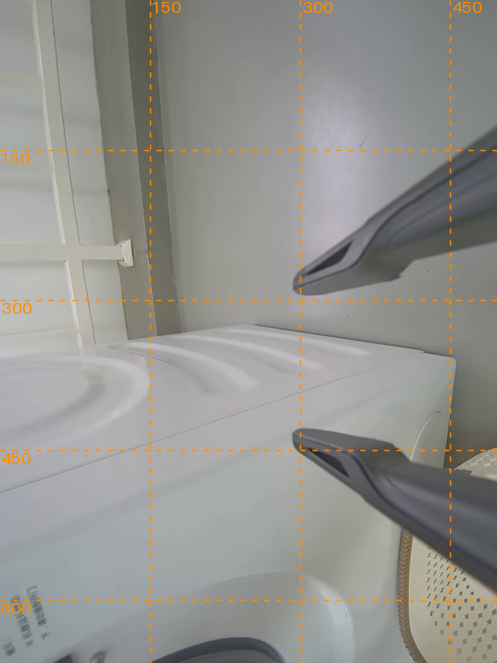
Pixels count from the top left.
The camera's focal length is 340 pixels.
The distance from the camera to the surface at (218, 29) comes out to 0.678 metres.
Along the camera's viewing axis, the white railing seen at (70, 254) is 0.862 metres out.
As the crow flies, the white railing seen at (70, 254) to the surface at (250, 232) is 0.479 metres.
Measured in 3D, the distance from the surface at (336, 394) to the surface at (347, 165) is 0.366 metres.
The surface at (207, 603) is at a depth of 0.205 metres.
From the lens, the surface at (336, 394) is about 0.285 metres away.
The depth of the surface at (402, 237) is 0.072 metres.
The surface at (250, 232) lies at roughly 0.688 metres from the camera.
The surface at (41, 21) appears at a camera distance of 0.834 metres.
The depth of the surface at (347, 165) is 0.506 metres.
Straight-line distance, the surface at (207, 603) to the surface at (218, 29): 0.876 metres.
